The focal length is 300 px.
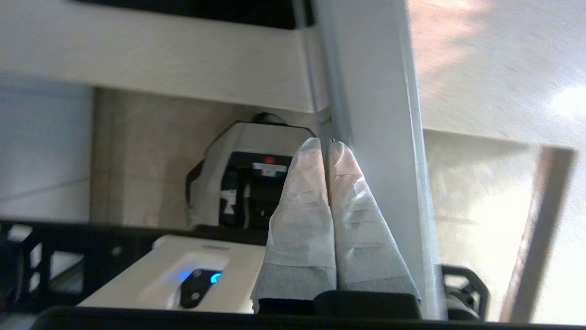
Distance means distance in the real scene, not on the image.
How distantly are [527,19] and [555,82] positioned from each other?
8.6 centimetres

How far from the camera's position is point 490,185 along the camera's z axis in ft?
3.883

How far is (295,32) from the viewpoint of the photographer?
0.357 meters

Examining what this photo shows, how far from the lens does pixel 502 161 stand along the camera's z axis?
1162 mm

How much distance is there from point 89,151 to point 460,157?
147.5 cm

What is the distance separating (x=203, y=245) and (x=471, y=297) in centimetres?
39.0

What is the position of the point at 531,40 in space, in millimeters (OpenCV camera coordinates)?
(290, -152, 355)

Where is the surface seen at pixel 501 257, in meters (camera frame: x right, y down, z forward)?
(0.890, 0.392, 1.247)

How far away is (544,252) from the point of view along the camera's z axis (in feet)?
1.360

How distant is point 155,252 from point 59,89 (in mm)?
962

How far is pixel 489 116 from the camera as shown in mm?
375

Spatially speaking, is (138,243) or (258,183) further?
(258,183)

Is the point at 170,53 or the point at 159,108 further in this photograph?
the point at 159,108

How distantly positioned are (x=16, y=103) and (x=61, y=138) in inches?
7.01

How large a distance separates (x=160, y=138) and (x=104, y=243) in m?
0.845

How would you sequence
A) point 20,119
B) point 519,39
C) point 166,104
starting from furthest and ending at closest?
1. point 166,104
2. point 20,119
3. point 519,39

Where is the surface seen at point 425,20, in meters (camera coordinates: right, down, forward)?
(0.158, -0.175, 0.353)

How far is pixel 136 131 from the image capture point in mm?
1197

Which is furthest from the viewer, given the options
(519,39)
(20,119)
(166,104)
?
(166,104)

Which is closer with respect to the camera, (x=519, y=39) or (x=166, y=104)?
(x=519, y=39)

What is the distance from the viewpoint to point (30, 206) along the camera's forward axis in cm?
95.6

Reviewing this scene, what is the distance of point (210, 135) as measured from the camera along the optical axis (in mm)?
1186

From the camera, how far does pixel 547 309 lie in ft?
1.392
